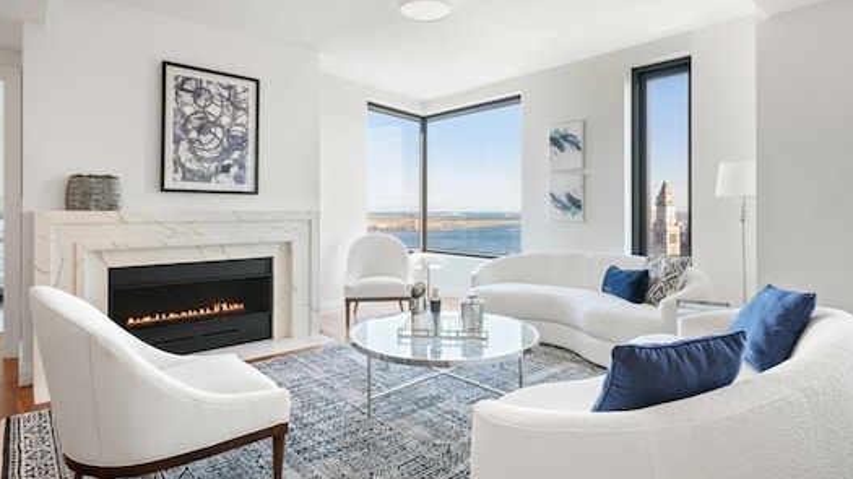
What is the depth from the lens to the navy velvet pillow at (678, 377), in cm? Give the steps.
Opposite edges: (603, 379), (741, 365)
True size across the line of sight ≈ 36.0 cm
Size in the image = √((741 − 603)² + (379 − 365)²) = 139 px
Focal length ≈ 490 px
Distance = focal length × true size ÷ size in the image = 490 × 36.0 ÷ 139 = 126.9 cm
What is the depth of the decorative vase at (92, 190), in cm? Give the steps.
Opposite edges: (64, 193), (121, 194)
True size across the line of sight ≈ 38.2 cm
Size in the image = √((121 − 64)² + (194 − 193)²) = 57 px
Distance = focal length × true size ÷ size in the image = 490 × 38.2 ÷ 57 = 328.4 cm
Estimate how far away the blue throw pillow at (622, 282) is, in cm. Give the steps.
Opposite edges: (601, 285), (649, 285)
True size across the line of sight ≈ 37.8 cm
Size in the image = 649 − 601 = 48 px
Distance = focal length × true size ÷ size in the image = 490 × 37.8 ÷ 48 = 385.9 cm
